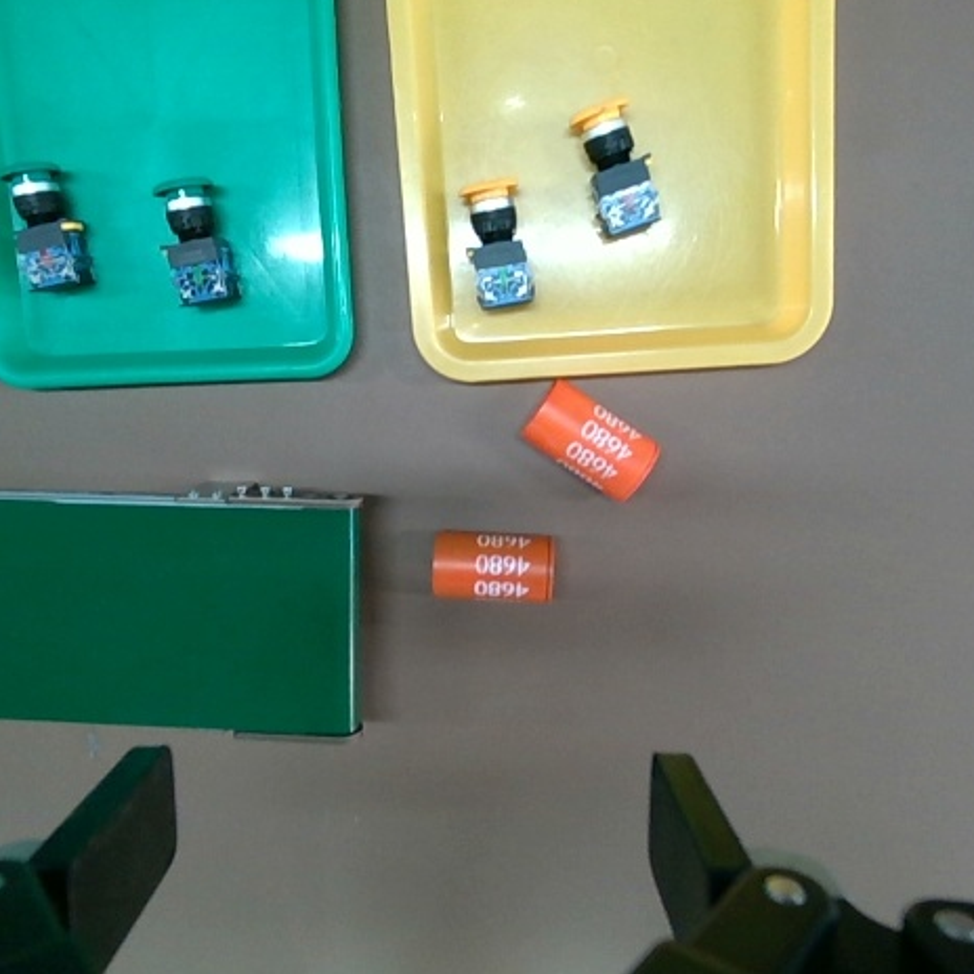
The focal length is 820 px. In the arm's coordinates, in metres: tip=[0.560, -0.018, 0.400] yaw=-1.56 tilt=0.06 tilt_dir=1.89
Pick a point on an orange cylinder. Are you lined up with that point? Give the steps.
Orange cylinder: pixel (601, 448)
Where the gripper would land: (484, 486)
Offset right in the picture ≈ 0.076 m
Offset up in the picture ≈ 0.029 m
Picture right, in the arm's axes = (cos(yaw), sin(yaw)) = (cos(-1.56), sin(-1.56)) = (0.011, -1.000)
Picture up, in the arm's axes = (-sin(yaw), cos(yaw)) = (1.000, 0.011)
Move = offset right × picture right + offset up × picture up = 0.076 × (0.011, -1.000) + 0.029 × (1.000, 0.011) = (0.030, -0.076) m
Goal = tip + move = (0.560, -0.018) + (0.030, -0.076) = (0.590, -0.094) m
Length of the move = √(0.030² + (-0.076)²) = 0.082 m
Lined up (within 0.02 m)? 0.082 ≥ 0.02, so no
